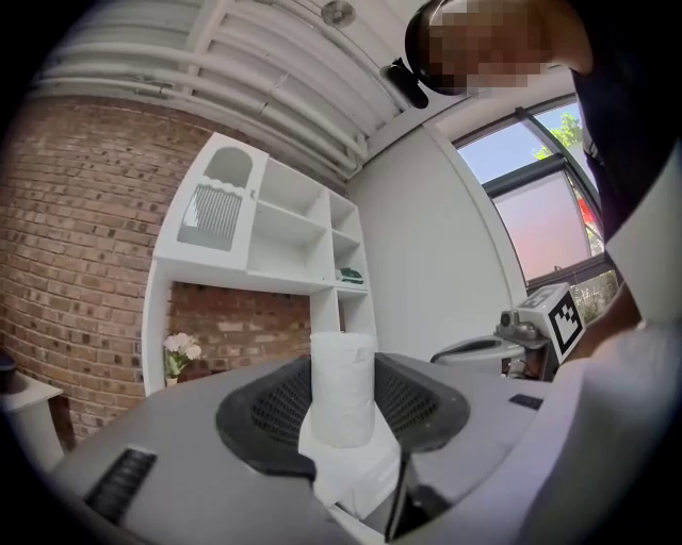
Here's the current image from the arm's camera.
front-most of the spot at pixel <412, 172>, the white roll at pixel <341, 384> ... The white roll at pixel <341, 384>.
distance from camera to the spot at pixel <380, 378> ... 10.0 cm.
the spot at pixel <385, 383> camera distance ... 9.6 cm.
